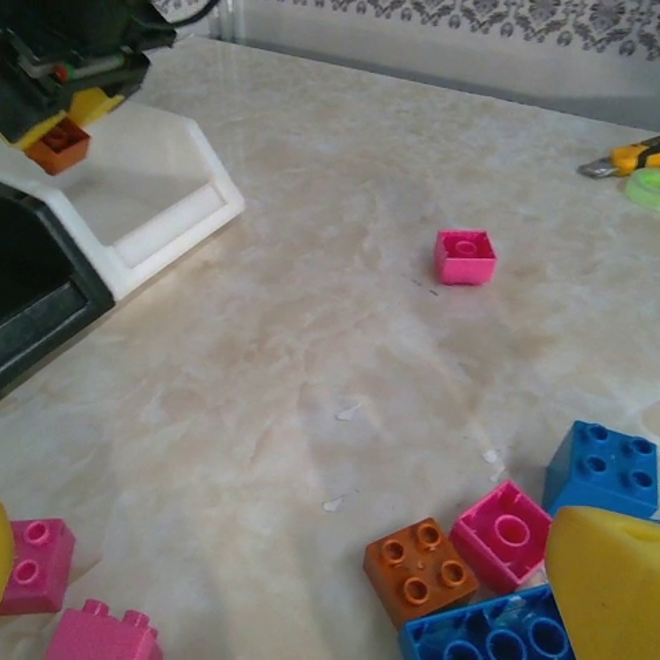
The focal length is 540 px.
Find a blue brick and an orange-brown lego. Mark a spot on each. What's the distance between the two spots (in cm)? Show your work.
Blue brick: pixel (604, 468), depth ≈ 21.1 cm
Orange-brown lego: pixel (417, 574), depth ≈ 20.6 cm
Offset across the image ≈ 8.5 cm
Depth offset = 21.1 − 20.6 = 0.5 cm
Distance = √(offset across the image² + depth offset²) = √(8.5² + 0.5²) = 8.5 cm
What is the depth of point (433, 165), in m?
0.464
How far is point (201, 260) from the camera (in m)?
0.381
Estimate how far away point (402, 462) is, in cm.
26.2
